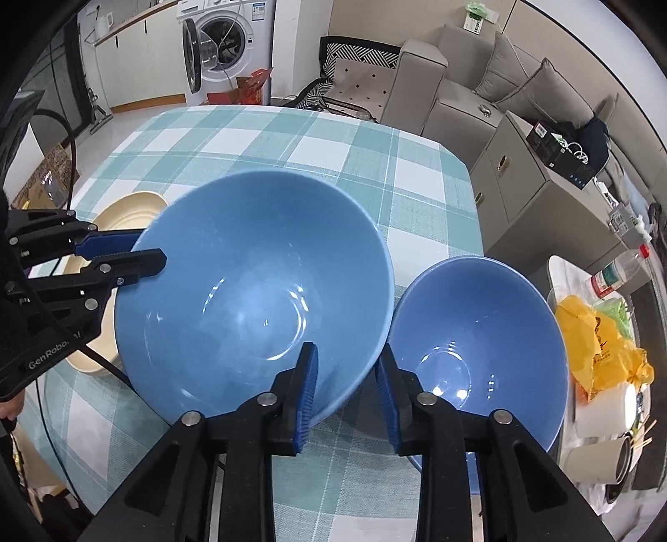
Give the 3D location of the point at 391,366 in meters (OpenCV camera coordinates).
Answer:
(0.018, 0.030, 0.096)

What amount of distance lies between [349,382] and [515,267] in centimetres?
75.9

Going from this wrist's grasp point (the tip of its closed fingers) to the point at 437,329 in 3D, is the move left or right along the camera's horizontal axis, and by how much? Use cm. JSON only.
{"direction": "right", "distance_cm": 7.4}

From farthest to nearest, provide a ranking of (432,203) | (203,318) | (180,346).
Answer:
(432,203), (203,318), (180,346)

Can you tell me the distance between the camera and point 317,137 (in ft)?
1.152

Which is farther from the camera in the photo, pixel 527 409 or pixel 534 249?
pixel 534 249

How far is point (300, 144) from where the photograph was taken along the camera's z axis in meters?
0.338

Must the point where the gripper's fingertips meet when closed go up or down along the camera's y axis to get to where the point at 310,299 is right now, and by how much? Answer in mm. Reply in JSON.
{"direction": "up", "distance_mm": 28}

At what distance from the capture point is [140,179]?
273 millimetres

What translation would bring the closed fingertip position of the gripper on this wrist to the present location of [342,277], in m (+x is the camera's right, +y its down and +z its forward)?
(-0.003, -0.043, 0.034)

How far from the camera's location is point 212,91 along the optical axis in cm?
101.2

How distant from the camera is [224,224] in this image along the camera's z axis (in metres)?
0.169

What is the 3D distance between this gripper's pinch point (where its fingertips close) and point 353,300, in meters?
0.037

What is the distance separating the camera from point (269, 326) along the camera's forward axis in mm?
177

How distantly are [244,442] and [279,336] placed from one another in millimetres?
123

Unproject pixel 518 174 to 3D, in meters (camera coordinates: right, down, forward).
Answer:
(0.462, -0.304, 0.518)

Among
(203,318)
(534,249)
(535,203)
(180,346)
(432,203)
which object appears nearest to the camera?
(180,346)

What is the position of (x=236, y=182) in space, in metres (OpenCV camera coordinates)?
(-0.076, -0.074, 0.157)

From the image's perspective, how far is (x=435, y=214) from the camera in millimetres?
310

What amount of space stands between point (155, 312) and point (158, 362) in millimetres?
34

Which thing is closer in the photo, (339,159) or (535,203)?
(339,159)

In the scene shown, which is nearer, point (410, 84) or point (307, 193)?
point (307, 193)

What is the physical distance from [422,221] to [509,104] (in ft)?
4.134

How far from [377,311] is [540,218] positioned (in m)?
0.607

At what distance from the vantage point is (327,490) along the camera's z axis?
16.1 cm

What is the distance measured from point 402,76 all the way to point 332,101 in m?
0.700

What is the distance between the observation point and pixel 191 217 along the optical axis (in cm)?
15.3
